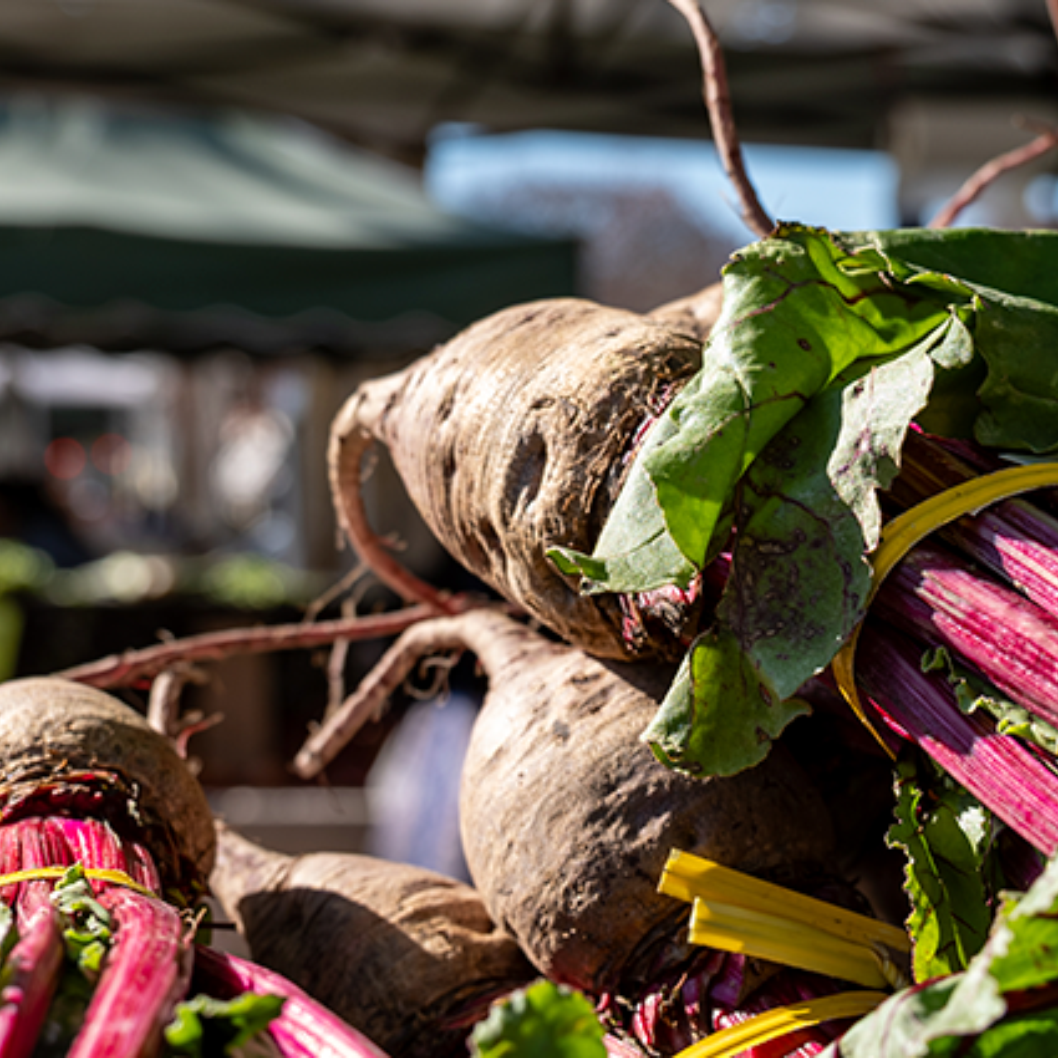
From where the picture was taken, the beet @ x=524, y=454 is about 38.5 cm away.
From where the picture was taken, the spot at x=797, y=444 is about 33.8 cm away.
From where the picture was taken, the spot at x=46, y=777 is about 40.6 cm away.
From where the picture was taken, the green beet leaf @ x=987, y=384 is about 33.9 cm away.
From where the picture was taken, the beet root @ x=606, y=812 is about 37.6 cm away.
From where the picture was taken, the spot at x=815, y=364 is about 33.7 cm away.
